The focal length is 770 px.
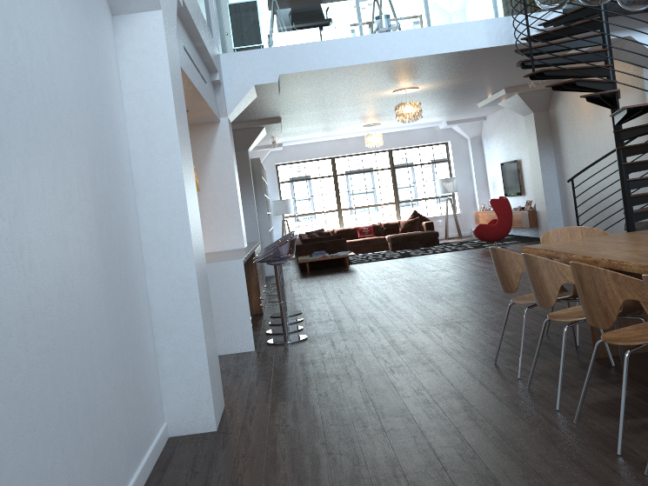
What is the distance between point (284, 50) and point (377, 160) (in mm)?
11369

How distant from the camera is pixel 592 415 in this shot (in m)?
4.09

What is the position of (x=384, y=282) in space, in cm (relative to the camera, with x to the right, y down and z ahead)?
(89, 60, 1165)

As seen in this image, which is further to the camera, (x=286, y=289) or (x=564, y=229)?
(x=286, y=289)

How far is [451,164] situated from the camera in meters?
20.8

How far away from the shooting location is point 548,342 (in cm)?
601

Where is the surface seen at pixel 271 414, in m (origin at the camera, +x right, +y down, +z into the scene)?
(-0.33, 1.07, 4.86)

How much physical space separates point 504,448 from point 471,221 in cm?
1732

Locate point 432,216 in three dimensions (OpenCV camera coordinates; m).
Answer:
(2.88, -0.70, 20.63)

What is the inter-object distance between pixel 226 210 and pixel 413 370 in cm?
475

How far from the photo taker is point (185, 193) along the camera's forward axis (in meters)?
4.56

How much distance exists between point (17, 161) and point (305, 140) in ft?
56.2

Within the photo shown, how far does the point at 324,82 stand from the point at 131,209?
22.4 ft

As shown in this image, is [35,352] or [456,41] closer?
[35,352]

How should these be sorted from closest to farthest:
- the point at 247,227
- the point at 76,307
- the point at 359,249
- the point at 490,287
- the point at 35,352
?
the point at 35,352, the point at 76,307, the point at 490,287, the point at 247,227, the point at 359,249

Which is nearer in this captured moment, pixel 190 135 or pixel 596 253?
pixel 596 253

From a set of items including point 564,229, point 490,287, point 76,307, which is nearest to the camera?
point 76,307

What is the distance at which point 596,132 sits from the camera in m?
13.1

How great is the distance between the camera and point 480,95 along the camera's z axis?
48.8 feet

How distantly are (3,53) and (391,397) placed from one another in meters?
3.25

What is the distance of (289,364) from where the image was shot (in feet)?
20.9

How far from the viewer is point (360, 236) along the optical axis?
19.4 metres

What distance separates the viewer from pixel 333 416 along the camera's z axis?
4.64m
